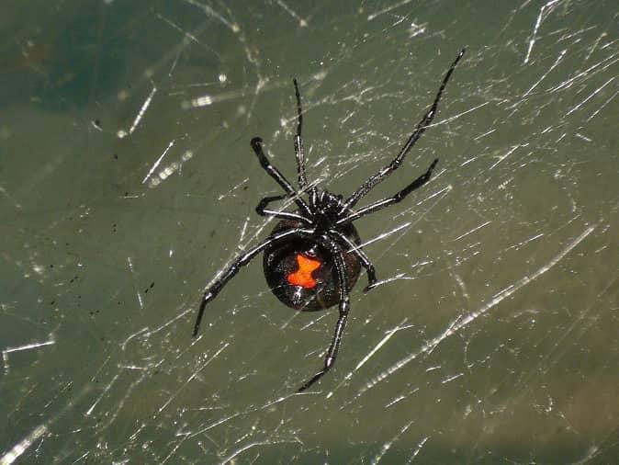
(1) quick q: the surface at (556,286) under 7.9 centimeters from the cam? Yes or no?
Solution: no
